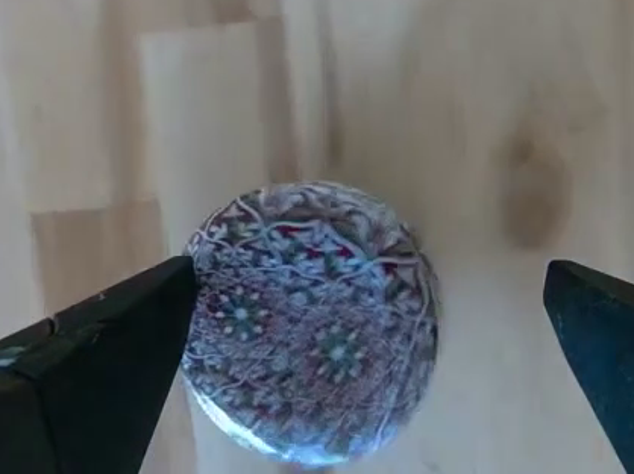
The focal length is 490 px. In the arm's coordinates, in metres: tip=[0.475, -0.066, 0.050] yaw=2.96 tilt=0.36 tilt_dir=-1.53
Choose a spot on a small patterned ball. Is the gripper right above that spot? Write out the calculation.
Small patterned ball: pixel (313, 324)
Spot straight below the gripper: (373, 291)
Error right in the picture: about -0.012 m
Error up in the picture: about -0.005 m
Picture right, in the arm's axes = (cos(yaw), sin(yaw)) = (cos(2.96), sin(2.96)) = (-0.984, 0.181)
Picture up, in the arm's axes = (-sin(yaw), cos(yaw)) = (-0.181, -0.984)
Move = error right * picture right + error up * picture up = -0.012 * (-0.984, 0.181) + (-0.005) * (-0.181, -0.984) = (0.013, 0.003) m
Goal = tip + move = (0.475, -0.066) + (0.013, 0.003) = (0.488, -0.063) m
Length of the move = sqrt(0.013^2 + 0.003^2) = 0.013 m
Lined up (within 0.02 m)? 0.013 < 0.02, so yes
